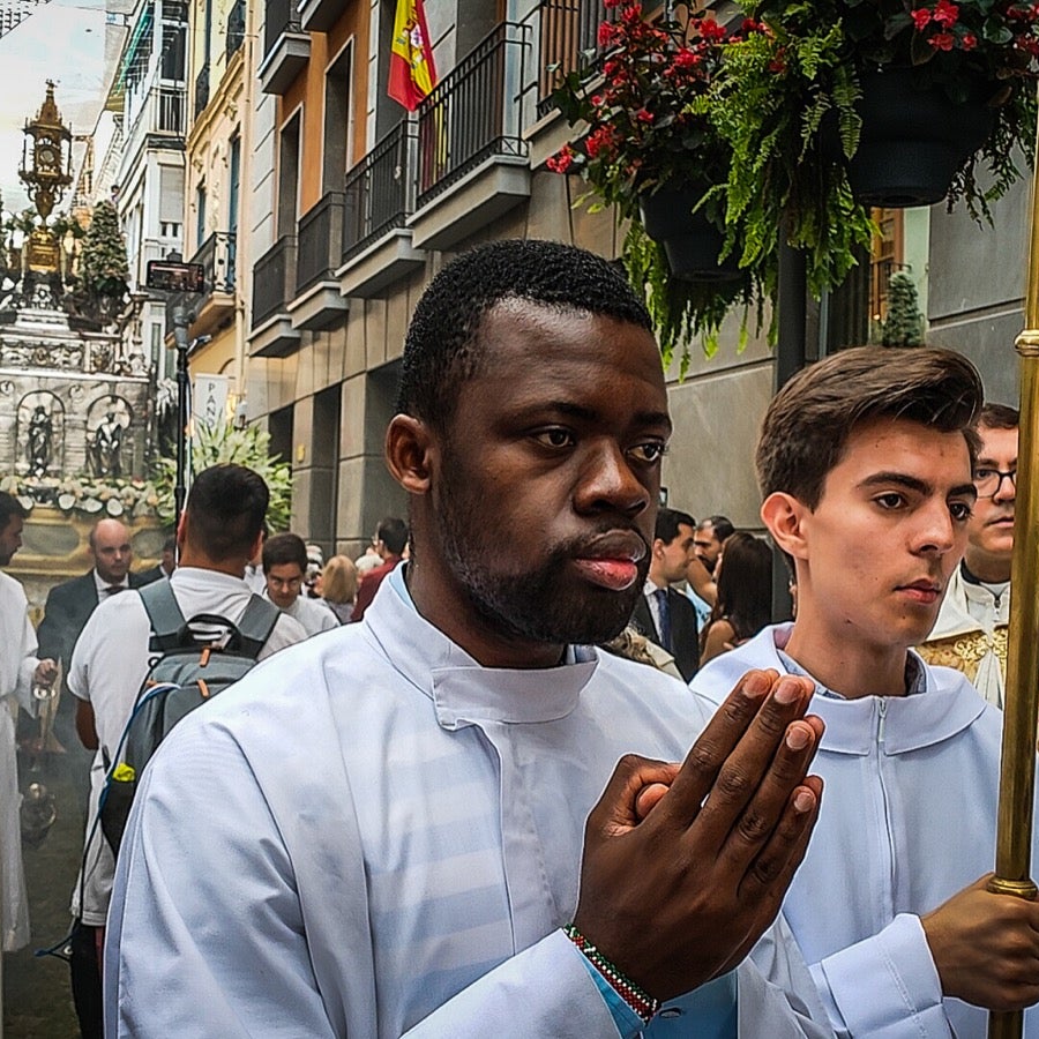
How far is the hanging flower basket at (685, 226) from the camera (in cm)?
397.5
